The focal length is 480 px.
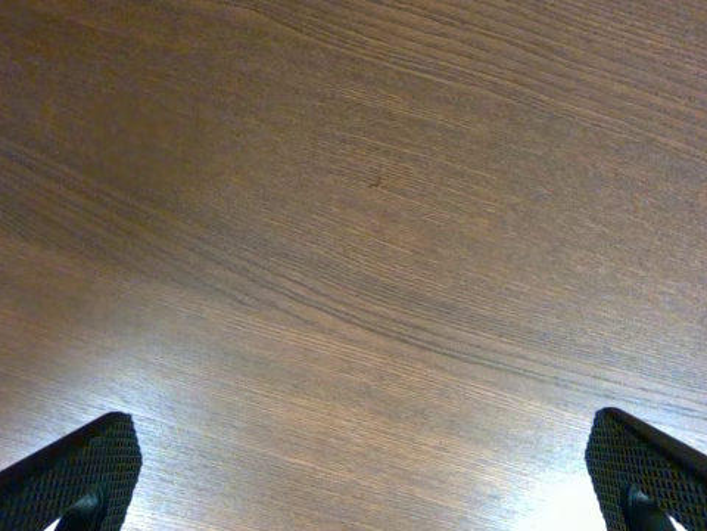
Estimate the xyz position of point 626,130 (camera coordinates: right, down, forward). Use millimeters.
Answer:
(164, -81, 280)

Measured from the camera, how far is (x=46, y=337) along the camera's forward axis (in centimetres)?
33.8

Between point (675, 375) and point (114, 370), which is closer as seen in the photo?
point (675, 375)

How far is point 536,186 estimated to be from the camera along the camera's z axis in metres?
0.291

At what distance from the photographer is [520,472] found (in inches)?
12.85

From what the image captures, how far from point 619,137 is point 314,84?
18.7 cm

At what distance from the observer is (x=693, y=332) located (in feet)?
0.978

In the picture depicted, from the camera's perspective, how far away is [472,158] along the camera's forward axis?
0.955ft

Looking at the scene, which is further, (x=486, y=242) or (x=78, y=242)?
(x=78, y=242)

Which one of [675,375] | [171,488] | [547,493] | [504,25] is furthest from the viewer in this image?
[171,488]

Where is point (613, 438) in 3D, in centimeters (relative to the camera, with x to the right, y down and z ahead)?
(4.7, 3.2, 8.5)

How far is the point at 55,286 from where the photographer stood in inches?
13.03

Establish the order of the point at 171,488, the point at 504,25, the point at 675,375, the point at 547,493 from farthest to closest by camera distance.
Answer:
the point at 171,488 → the point at 547,493 → the point at 675,375 → the point at 504,25

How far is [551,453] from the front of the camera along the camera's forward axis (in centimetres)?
32.2

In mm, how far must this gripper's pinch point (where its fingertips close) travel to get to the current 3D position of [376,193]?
220

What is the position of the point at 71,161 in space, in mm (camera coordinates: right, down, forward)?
(-183, -67, 314)

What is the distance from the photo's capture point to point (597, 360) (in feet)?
1.008

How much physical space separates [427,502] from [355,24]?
1.049 feet

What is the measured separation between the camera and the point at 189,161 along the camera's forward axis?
1.008ft

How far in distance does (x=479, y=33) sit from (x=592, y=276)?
0.539ft

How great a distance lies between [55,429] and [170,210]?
7.40 inches

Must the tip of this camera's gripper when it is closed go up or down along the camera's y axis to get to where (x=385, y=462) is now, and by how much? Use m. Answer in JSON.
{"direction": "down", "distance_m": 0.104}

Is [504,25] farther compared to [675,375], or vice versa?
[675,375]

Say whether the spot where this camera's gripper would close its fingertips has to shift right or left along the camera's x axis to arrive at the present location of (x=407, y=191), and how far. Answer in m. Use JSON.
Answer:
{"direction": "right", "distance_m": 0.032}

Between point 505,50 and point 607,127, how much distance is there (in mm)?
76

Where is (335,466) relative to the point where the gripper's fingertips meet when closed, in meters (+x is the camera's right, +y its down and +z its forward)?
(-0.015, 0.108, 0.243)

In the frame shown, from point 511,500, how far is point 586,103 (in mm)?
268
